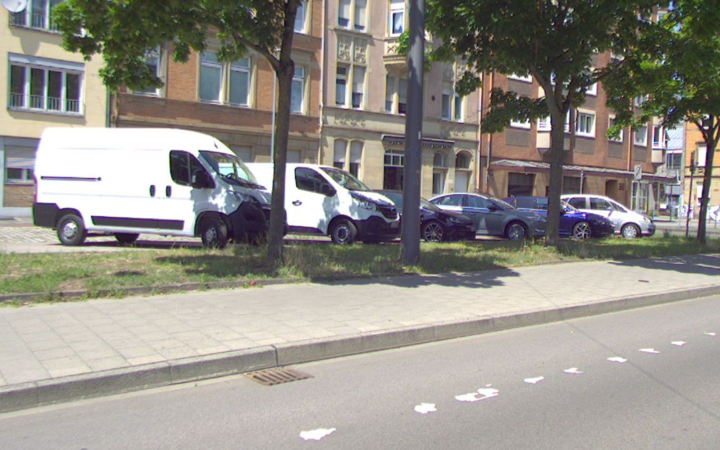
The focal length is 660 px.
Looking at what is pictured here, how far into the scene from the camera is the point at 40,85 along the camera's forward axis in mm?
27837

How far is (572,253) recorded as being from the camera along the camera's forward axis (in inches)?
556

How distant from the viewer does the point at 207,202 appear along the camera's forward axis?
13182 millimetres

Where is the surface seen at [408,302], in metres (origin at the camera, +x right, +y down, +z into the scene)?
(0.64, 0.96, 8.39)

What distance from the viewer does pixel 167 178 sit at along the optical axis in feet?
44.2

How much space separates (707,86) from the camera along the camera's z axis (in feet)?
56.6

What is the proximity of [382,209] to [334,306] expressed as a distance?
291 inches

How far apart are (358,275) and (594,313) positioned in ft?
11.6

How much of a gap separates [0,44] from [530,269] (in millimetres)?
19604

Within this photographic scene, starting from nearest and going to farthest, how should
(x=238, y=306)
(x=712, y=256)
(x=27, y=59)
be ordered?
(x=238, y=306) < (x=712, y=256) < (x=27, y=59)

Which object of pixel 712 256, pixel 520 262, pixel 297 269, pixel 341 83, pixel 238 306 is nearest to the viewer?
pixel 238 306

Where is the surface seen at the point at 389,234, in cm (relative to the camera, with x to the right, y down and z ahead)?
(71, 20, 1520)

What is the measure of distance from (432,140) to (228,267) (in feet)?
81.8

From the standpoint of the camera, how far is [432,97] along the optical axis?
34.0 meters

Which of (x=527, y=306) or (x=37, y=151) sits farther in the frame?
(x=37, y=151)

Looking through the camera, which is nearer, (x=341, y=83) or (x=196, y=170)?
(x=196, y=170)

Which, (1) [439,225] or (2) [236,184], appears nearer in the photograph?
(2) [236,184]

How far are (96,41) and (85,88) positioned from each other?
1577cm

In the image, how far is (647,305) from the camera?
32.1 ft

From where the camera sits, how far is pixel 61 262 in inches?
402

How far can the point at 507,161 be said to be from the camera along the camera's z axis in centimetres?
3642

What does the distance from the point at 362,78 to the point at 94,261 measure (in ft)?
75.6

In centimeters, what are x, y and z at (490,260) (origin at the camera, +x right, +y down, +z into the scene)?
(249, 66, 1246)
